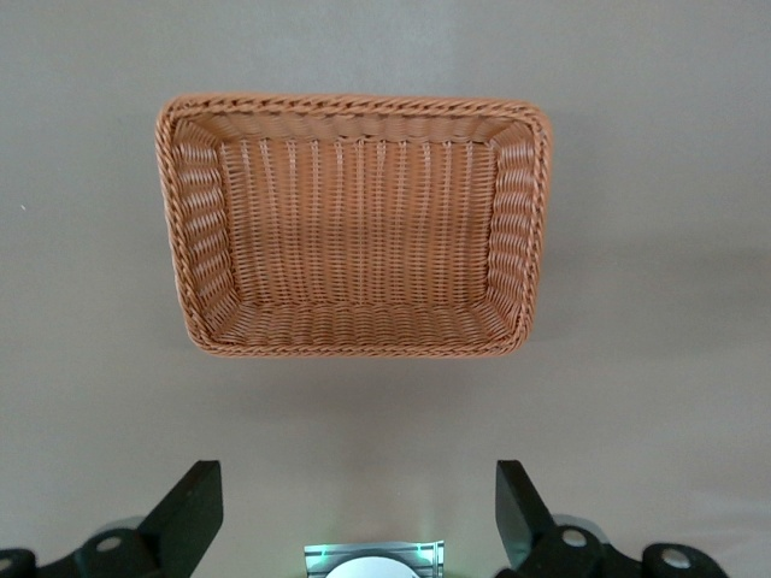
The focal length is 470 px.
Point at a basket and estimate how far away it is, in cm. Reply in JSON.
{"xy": [355, 224], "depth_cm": 48.3}
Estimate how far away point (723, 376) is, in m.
0.568
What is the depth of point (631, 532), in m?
0.649
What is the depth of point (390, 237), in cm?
49.0
